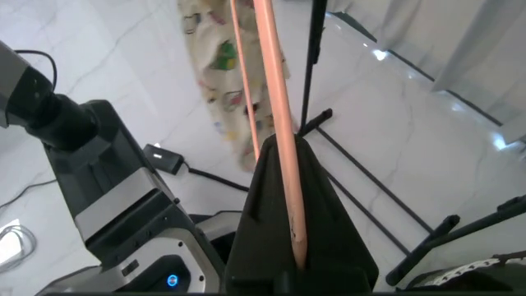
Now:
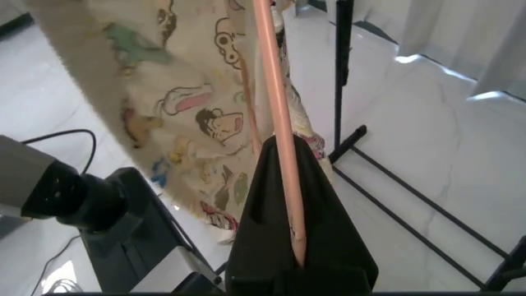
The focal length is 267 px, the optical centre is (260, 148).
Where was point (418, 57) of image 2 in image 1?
[388, 53]
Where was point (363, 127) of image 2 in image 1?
[330, 110]
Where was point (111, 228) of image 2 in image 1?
[79, 149]
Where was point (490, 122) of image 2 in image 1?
[439, 119]
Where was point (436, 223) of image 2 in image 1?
[380, 200]
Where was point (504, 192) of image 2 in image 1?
[439, 180]
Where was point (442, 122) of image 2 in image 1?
[399, 114]
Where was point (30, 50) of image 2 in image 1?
out of view
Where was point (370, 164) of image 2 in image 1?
[331, 144]
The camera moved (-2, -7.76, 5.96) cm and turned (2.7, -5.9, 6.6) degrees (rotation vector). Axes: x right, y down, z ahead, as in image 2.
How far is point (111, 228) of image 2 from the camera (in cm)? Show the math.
In image 1: (79, 149)
Lens distortion: small
With the camera's turn undone = (79, 149) rotated by (-2.7, 5.9, -6.6) degrees = (118, 179)
Parallax in y = 179 - 228 = -49 px
Pixels from centre = 179 - 148 = 31 px
Depth = (focal length * move down - pixels from centre * move ahead) / parallax = (267 * (-7.76) - 31 * 5.96) / (-49) = (-2071.92 - 184.76) / (-49) = -2256.68 / (-49) = 46.1 cm
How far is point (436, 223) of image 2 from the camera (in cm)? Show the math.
In image 1: (380, 200)
Lens distortion: small
With the camera's turn undone = (380, 200) rotated by (-2.7, 5.9, -6.6) degrees = (423, 200)
Parallax in y = 200 - 223 = -23 px
Pixels from centre = 200 - 148 = 52 px
Depth = (focal length * move down - pixels from centre * move ahead) / parallax = (267 * (-7.76) - 52 * 5.96) / (-23) = (-2071.92 - 309.92) / (-23) = -2381.84 / (-23) = 103.6 cm
